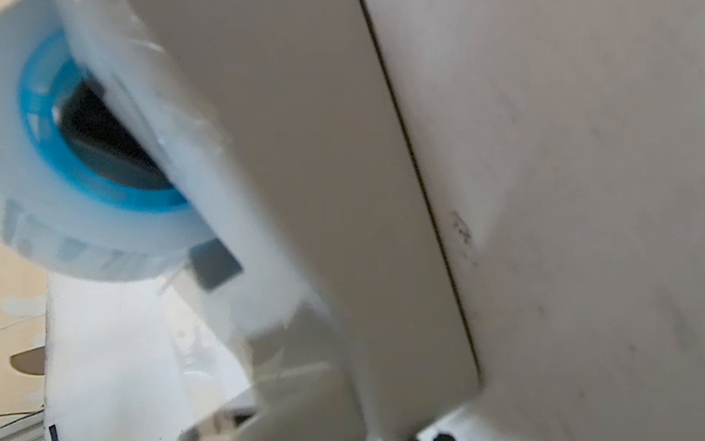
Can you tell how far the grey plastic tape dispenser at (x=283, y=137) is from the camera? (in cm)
8.7cm
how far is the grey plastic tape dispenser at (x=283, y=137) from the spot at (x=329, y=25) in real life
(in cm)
2.6cm
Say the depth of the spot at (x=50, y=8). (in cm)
9.0cm
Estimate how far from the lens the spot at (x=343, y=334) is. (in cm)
8.7cm
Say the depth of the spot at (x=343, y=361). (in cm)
8.8cm
